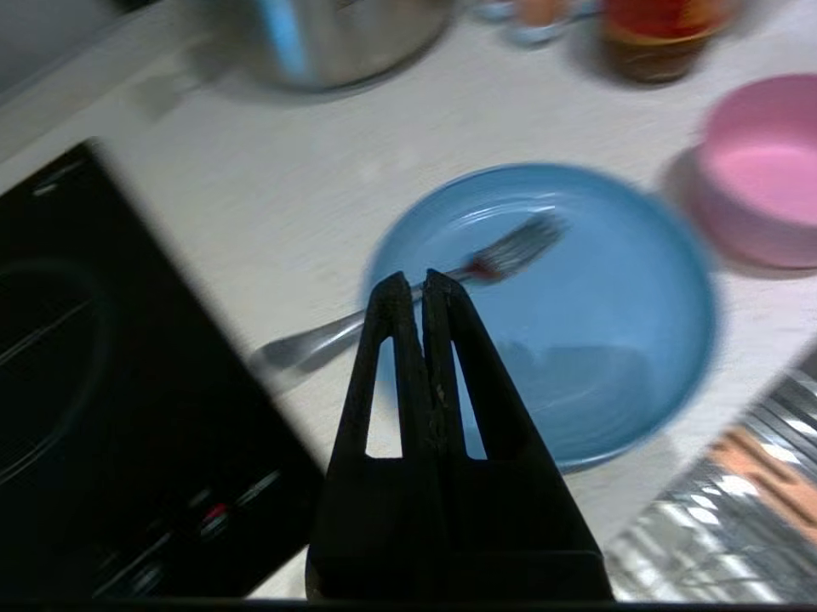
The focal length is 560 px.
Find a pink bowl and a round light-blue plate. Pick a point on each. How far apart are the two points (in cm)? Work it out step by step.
Pink bowl: at (798, 171), depth ≈ 33.8 cm
Round light-blue plate: at (585, 339), depth ≈ 32.3 cm
Gap in the image plane ≈ 17.4 cm
Depth gap = 33.8 − 32.3 = 1.5 cm
Distance = √(gap in the image plane² + depth gap²) = √(17.4² + 1.5²) = 17.5 cm
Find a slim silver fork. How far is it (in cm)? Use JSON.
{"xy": [499, 251], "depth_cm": 36.5}
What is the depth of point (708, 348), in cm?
28.6
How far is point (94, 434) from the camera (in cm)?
36.7
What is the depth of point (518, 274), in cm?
35.7
